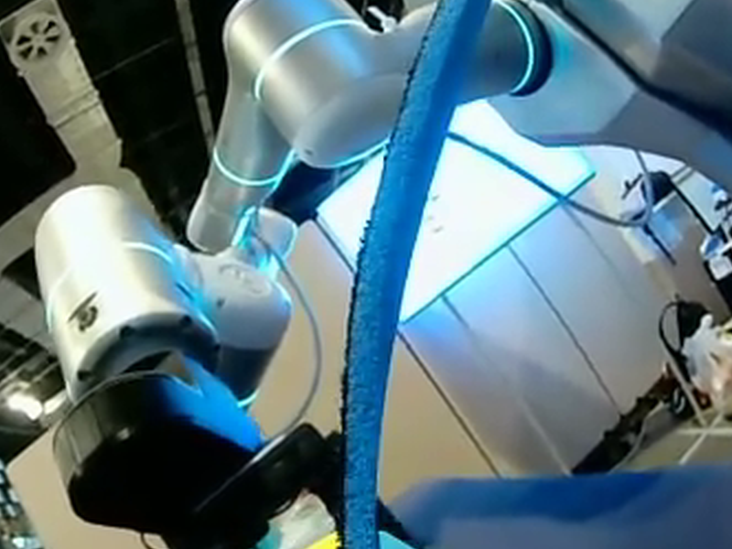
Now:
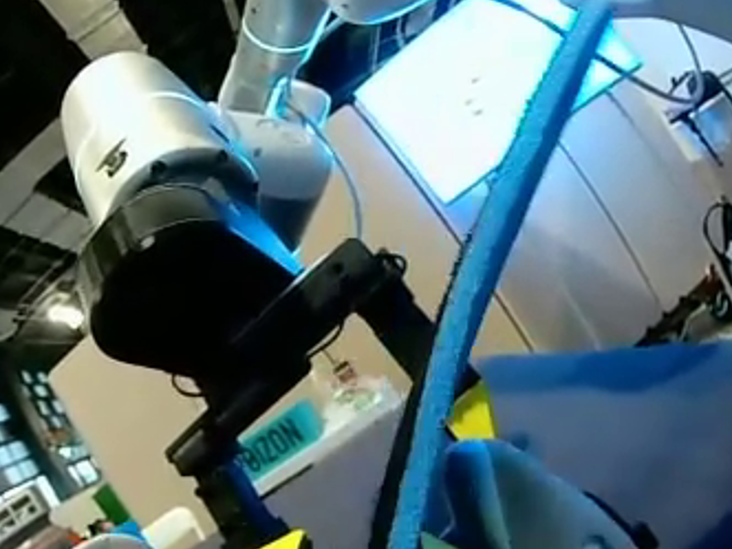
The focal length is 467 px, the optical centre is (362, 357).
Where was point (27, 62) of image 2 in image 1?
[7, 143]
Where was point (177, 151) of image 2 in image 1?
[144, 315]
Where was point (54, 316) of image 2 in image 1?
[13, 404]
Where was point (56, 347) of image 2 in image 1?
[14, 436]
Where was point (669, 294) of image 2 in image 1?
[626, 396]
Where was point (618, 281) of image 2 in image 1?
[575, 388]
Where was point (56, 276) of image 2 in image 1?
[17, 364]
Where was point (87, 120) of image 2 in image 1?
[62, 258]
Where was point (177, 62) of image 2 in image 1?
[150, 164]
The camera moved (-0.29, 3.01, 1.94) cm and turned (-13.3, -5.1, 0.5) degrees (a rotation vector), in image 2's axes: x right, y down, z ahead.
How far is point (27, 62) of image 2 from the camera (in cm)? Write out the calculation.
Same point in image 1: (7, 143)
Lens distortion: too large to triangulate
Depth by eye ≈ 272.3 cm
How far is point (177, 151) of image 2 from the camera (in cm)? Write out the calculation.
Same point in image 1: (144, 315)
Lens distortion: too large to triangulate
Depth by eye ≈ 20.6 cm
